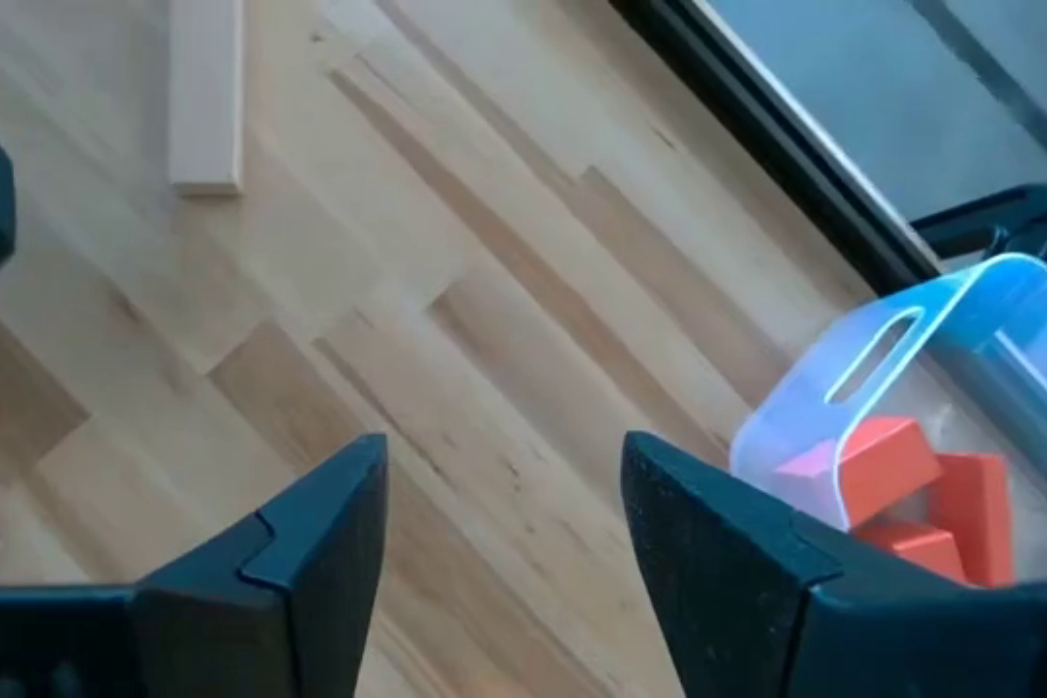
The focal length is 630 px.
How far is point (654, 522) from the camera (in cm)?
9.1
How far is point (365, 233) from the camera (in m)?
0.294
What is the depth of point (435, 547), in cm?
28.3
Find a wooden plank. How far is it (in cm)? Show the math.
Pixel: (208, 97)
Opposite edges: (169, 97), (243, 97)
Apparent span = 243 − 169 = 74 px
Actual span ≈ 3.2 cm
Depth = focal length × actual span / apparent span = 630 × 3.2 / 74 = 27.2 cm
